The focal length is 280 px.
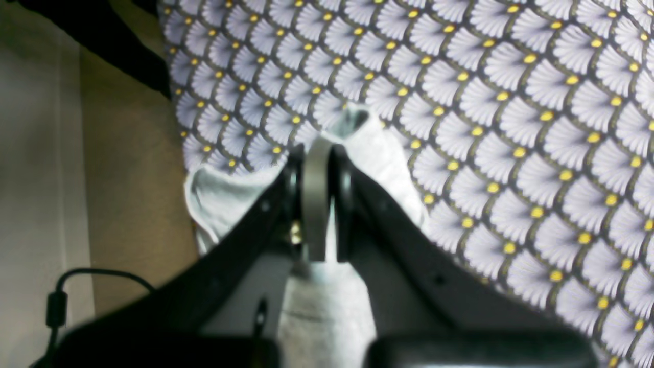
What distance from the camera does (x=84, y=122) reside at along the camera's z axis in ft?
4.131

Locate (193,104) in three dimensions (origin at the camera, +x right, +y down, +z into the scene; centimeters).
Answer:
(-10.9, -6.5, 22.7)

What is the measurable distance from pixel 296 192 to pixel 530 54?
0.581 feet

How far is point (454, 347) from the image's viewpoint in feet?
0.122

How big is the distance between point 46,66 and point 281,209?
1733 millimetres

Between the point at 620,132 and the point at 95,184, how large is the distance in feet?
5.245

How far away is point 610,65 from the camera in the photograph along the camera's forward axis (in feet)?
0.528

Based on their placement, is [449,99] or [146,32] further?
[146,32]

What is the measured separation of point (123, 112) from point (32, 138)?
0.351 m

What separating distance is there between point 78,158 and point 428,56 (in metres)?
1.593

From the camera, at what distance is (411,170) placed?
0.183 meters

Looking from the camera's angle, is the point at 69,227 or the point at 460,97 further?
the point at 69,227

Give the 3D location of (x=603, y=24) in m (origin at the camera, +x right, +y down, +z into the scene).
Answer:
(0.164, -0.095, 0.163)

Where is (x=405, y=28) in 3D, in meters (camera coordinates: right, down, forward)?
(0.053, -0.106, 0.190)

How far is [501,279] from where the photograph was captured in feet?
0.548

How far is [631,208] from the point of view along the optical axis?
0.507 feet

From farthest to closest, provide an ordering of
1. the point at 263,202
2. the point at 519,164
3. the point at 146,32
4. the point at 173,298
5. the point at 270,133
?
the point at 146,32 > the point at 270,133 > the point at 519,164 > the point at 263,202 > the point at 173,298

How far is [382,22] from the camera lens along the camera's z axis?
0.638ft

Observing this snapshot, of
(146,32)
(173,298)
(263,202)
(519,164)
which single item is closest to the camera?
(173,298)

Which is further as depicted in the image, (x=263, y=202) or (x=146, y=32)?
(x=146, y=32)

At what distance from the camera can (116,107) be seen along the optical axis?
3.998 ft

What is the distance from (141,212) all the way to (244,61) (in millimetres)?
1192

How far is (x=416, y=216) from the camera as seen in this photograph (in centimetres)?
17.7
